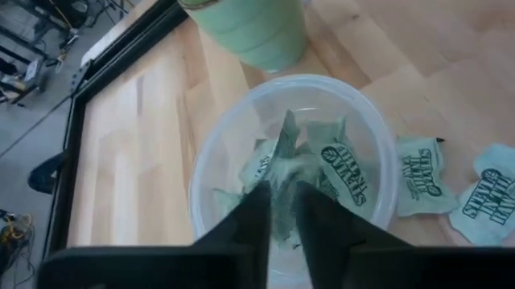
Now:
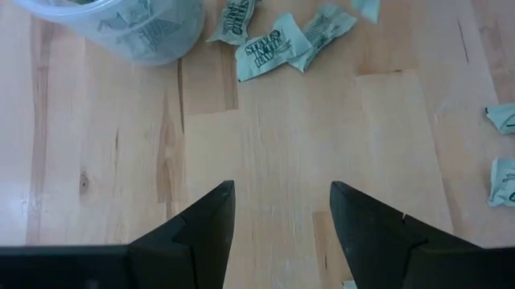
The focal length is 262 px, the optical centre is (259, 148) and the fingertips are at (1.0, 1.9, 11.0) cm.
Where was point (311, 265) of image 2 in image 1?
out of view
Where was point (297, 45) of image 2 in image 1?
out of view
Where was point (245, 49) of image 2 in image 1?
[464, 212]
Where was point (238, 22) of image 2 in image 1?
[428, 178]
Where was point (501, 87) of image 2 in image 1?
out of view
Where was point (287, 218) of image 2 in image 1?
out of view
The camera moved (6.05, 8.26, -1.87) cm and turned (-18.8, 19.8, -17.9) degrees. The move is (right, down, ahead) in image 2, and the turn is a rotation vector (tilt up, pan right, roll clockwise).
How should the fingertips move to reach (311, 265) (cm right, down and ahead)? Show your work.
Same point in image 1: out of view, so can't triangulate
Depth ≈ 17.1 cm
Right of the camera = (x - centre x) × depth / focal length = (311 - 259) × 17.1 / 262 = 3.4 cm
Down from the camera = (y - centre y) × depth / focal length = (265 - 148) × 17.1 / 262 = 7.6 cm
From the fingertips = (right, down, depth) - fingertips = (3.4, 7.6, 17.1) - (1.0, 1.9, 11.0) = (2.4, 5.7, 6.1) cm
If I closed now, would that point be between the fingertips? no
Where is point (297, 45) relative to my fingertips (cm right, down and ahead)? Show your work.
Same point in image 1: out of view, so can't triangulate
Depth ≈ 19.1 cm
Right of the camera = (x - centre x) × depth / focal length = (297 - 259) × 19.1 / 262 = 2.8 cm
Down from the camera = (y - centre y) × depth / focal length = (45 - 148) × 19.1 / 262 = -7.5 cm
From the fingertips = (right, down, depth) - fingertips = (2.8, -7.5, 19.1) - (1.0, 1.9, 11.0) = (1.8, -9.4, 8.1) cm
If I closed now, would that point be between the fingertips? no
